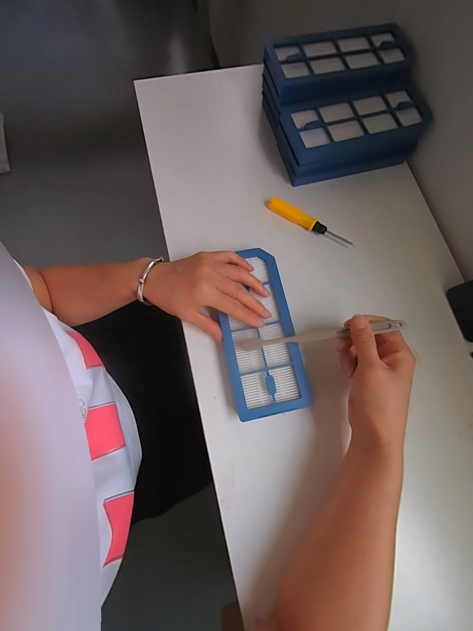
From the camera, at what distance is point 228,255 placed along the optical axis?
1.055 feet

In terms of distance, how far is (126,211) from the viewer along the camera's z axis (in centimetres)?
121.6

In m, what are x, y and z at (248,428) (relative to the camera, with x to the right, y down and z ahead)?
(0.015, 0.133, 0.305)

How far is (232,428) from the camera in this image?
30.4 cm

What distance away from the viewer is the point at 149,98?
44.3 cm

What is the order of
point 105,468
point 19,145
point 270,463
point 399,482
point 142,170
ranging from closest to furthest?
point 399,482 < point 105,468 < point 270,463 < point 142,170 < point 19,145

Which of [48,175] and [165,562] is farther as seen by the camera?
[48,175]

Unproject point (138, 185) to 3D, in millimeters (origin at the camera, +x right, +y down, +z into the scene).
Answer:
(-446, -592, 1168)

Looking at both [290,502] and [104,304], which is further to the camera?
[104,304]

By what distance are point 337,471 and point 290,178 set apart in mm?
382

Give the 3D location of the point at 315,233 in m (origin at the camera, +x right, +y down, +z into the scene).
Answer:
(0.113, -0.118, 0.369)

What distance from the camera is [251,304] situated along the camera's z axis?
308mm

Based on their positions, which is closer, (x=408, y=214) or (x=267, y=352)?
(x=267, y=352)

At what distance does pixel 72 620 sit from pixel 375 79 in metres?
0.636

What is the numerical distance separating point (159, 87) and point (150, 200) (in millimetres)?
787

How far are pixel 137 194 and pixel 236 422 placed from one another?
119.5cm

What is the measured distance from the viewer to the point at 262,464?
29.6 cm

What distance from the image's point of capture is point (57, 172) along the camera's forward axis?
1243mm

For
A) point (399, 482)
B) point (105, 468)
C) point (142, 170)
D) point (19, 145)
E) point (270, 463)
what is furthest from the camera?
point (19, 145)

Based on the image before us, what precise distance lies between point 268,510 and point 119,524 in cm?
15.3

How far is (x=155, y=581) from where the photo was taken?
45.8 cm

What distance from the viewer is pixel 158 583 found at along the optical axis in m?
0.455

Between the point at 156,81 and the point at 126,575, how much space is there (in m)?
0.870
